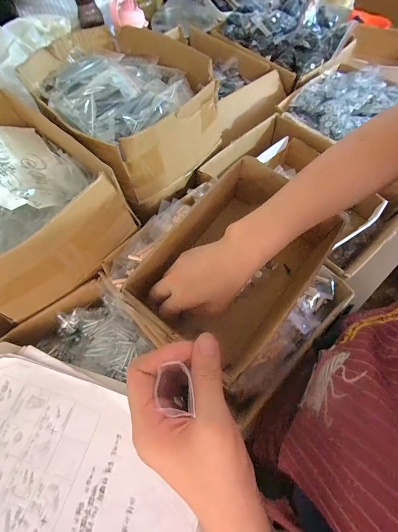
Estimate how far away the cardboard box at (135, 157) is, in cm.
52.7
